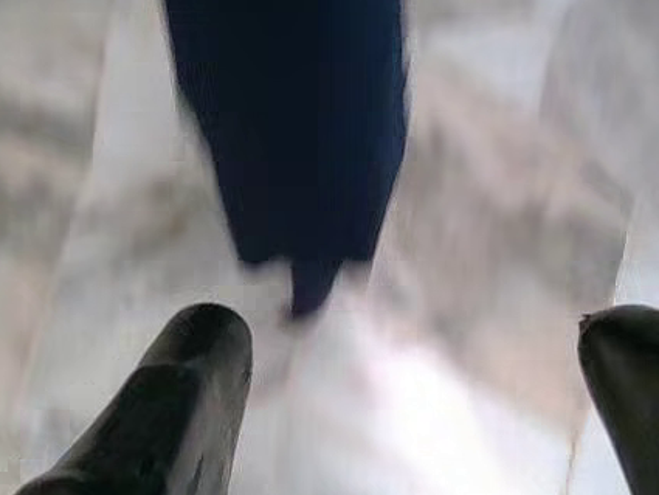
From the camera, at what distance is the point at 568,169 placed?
788 millimetres

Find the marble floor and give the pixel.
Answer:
(441, 424)

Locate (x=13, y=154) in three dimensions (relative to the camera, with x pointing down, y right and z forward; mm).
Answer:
(-123, -419, 835)

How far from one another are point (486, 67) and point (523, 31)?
0.078 metres

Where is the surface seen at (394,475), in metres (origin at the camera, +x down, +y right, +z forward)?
(0.236, 0.067, 0.645)

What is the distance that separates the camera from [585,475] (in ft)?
2.110

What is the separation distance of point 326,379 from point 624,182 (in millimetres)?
436

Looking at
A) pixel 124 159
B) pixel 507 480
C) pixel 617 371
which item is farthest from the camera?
pixel 124 159

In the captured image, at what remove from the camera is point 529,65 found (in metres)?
0.847

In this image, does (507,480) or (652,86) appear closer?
(507,480)

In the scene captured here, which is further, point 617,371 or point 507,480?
point 507,480

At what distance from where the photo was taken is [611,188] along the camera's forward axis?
2.550 feet

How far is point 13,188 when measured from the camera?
817mm

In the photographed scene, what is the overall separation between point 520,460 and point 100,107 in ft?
2.237

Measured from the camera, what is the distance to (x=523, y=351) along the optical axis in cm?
69.2

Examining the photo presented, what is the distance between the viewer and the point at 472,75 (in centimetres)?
84.6

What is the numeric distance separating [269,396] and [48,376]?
26.4 centimetres

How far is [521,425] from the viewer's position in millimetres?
663
